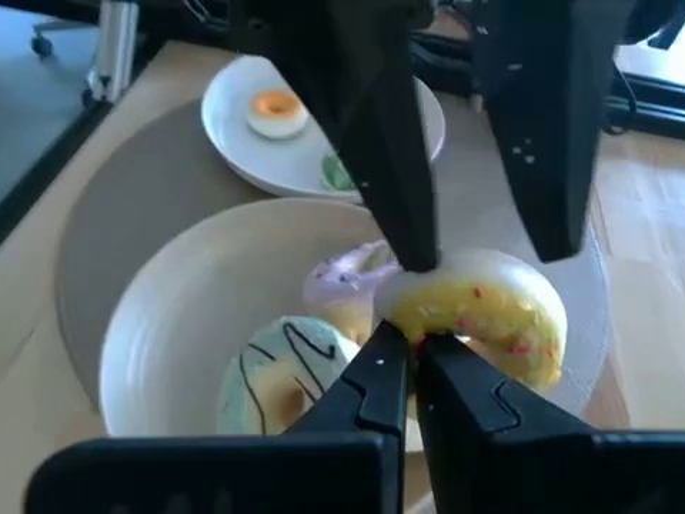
The nearer to the camera, of pixel (x=316, y=222) and pixel (x=396, y=401), is pixel (x=396, y=401).
Looking at pixel (x=290, y=169) and pixel (x=594, y=87), the camera sits closer to pixel (x=594, y=87).
Pixel (x=470, y=153) sits 39.9 cm from the camera.
Going straight from pixel (x=3, y=227) to pixel (x=316, y=222) covers 20.2 cm.
In this image, the depth of pixel (x=3, y=227) is roughly 31.1 cm.
